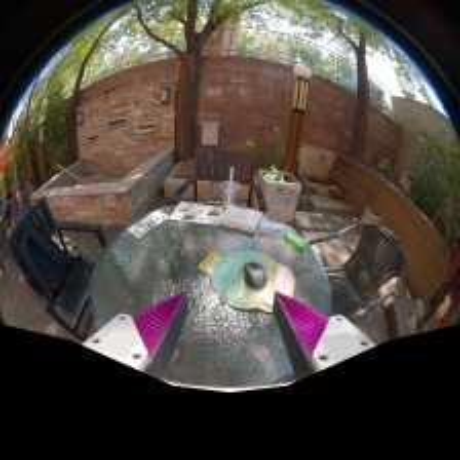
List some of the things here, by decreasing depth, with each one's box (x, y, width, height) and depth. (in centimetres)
- stone planter: [359, 207, 23, 17]; 199.0 cm
- stone planter: [257, 168, 45, 54]; 191.8 cm
- lamp post: [281, 66, 31, 109]; 164.2 cm
- stone planter: [31, 150, 144, 76]; 163.4 cm
- black metal chair: [168, 148, 99, 64]; 137.7 cm
- black metal chair: [308, 224, 97, 96]; 76.9 cm
- clear plastic cup: [220, 181, 20, 28]; 76.6 cm
- white book: [220, 205, 43, 27]; 72.8 cm
- green marker: [283, 232, 23, 19]; 64.4 cm
- yellow sticky note: [197, 253, 25, 22]; 55.3 cm
- green mouse pad: [212, 251, 84, 61]; 51.6 cm
- black computer mouse: [244, 263, 23, 25]; 48.7 cm

